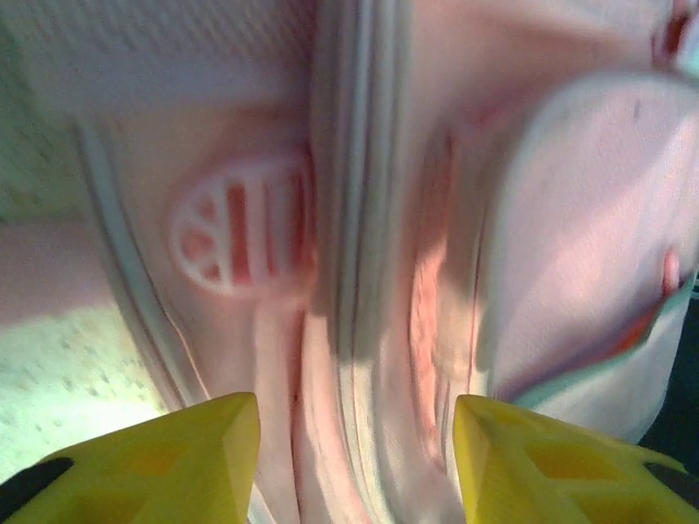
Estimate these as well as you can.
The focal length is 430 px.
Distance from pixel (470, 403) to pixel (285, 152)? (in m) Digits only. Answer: 0.066
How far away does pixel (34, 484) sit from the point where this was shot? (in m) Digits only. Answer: 0.058
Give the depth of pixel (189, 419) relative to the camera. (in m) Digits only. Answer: 0.076
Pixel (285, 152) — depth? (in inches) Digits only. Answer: 3.8
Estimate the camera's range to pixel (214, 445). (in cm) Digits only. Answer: 6.8
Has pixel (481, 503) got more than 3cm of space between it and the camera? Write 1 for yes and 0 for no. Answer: 1
